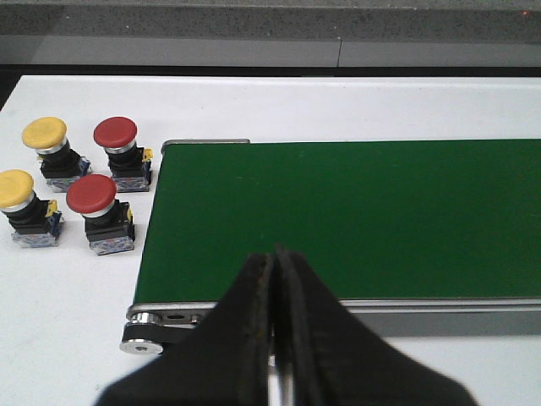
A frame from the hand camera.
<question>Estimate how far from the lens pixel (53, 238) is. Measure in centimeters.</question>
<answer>37 cm</answer>
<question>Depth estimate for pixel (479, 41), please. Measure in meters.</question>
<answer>0.50 m</answer>
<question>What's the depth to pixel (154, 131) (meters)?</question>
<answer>0.48 m</answer>
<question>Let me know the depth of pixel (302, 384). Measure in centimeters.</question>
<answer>7 cm</answer>
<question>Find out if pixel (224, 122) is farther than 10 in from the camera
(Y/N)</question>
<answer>Y</answer>
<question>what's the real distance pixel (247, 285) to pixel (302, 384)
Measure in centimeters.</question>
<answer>3 cm</answer>
